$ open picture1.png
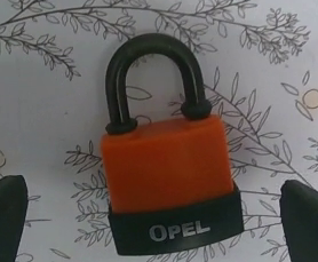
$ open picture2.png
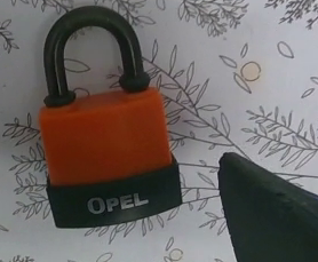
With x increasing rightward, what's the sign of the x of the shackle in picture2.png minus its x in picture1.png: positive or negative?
negative
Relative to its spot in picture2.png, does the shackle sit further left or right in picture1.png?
right
